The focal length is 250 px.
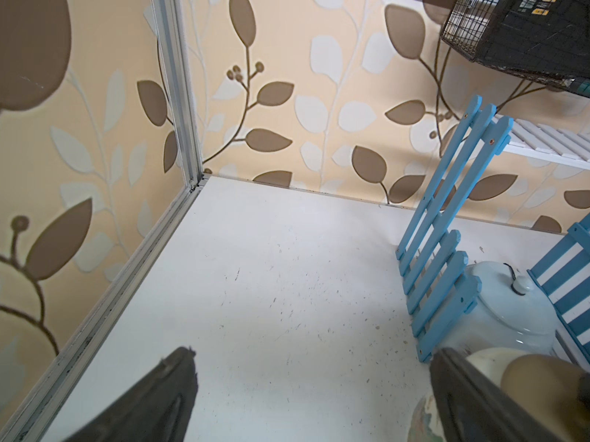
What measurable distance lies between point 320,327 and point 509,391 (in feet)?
0.844

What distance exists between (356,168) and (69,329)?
0.580 m

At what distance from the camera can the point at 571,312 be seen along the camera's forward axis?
43.7 centimetres

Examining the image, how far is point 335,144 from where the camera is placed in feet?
1.887

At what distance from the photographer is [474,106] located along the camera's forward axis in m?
0.304

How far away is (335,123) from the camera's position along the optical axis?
545 millimetres

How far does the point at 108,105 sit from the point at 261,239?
293mm

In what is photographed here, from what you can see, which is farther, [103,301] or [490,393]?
[103,301]

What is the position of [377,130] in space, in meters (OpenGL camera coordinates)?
(0.188, 0.191, -0.544)

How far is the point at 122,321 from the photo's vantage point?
0.356 meters

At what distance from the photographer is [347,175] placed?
2.031 feet

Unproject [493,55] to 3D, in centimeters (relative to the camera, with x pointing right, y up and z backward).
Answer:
(26.7, 20.8, -30.6)

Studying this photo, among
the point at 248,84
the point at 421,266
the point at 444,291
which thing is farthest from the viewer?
the point at 248,84

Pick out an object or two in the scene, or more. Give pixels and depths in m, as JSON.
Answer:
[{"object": "shelf", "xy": [576, 151], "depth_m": 0.261}]

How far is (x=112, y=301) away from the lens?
394mm

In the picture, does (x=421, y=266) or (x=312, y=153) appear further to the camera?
(x=312, y=153)

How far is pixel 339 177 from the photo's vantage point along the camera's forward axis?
62.5 cm

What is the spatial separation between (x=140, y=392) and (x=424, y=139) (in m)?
0.625
